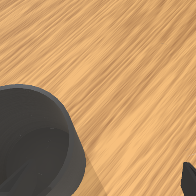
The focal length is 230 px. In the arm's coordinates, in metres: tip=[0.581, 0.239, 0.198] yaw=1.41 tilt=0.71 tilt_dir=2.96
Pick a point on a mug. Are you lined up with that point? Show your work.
Mug: pixel (10, 142)
Spot straight below the gripper: (107, 184)
Offset right in the image ≈ -0.092 m
Offset up in the image ≈ 0.035 m
Image right, in the arm's axes = (cos(yaw), sin(yaw)) = (cos(1.41), sin(1.41)) = (0.160, 0.987)
Image up, in the arm's axes = (-sin(yaw), cos(yaw)) = (-0.987, 0.160)
Move = offset right × image right + offset up × image up = -0.092 × (0.160, 0.987) + 0.035 × (-0.987, 0.160) = (-0.049, -0.085) m
New position = tip + move = (0.581, 0.239) + (-0.049, -0.085) = (0.532, 0.154) m
Distance to move = √((-0.049)² + (-0.085)²) = 0.098 m
Lined up (within 0.02 m)? 0.098 ≥ 0.02, so no
